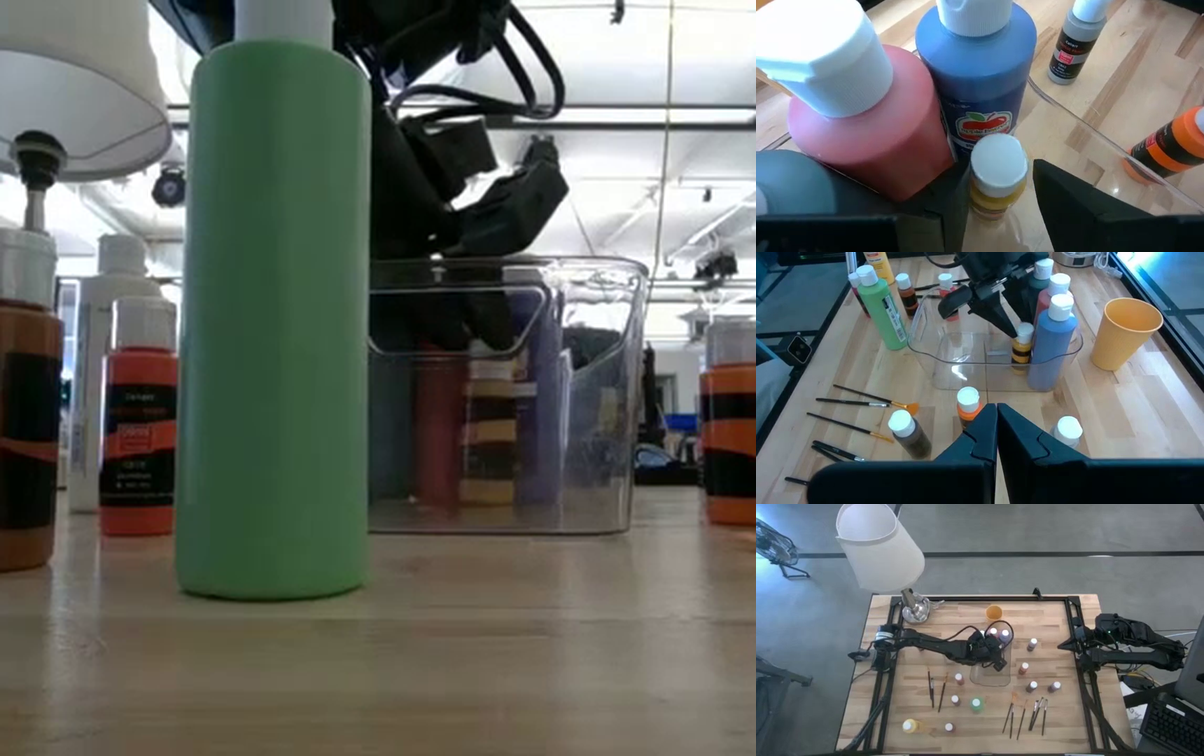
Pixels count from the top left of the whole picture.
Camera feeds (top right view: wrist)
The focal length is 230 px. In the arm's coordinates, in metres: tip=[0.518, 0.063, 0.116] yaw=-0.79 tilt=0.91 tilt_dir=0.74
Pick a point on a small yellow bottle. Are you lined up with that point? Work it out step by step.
Small yellow bottle: pixel (994, 196)
Where the gripper would land if lowered straight down: (1002, 167)
Error right in the image ≈ -0.004 m
Error up in the image ≈ -0.013 m
Image right, in the arm's axes = (cos(yaw), sin(yaw)) = (cos(-0.79), sin(-0.79)) = (0.704, -0.710)
Image up, in the arm's axes = (-sin(yaw), cos(yaw)) = (0.710, 0.704)
Move = error right × image right + error up × image up = -0.004 × (0.704, -0.710) + (-0.013) × (0.710, 0.704) = (-0.012, -0.006) m
Goal = tip + move = (0.518, 0.063) + (-0.012, -0.006) = (0.506, 0.057) m
Distance to move = √((-0.012)² + (-0.006)²) = 0.013 m
Lined up (within 0.02 m)? 0.013 < 0.02, so yes
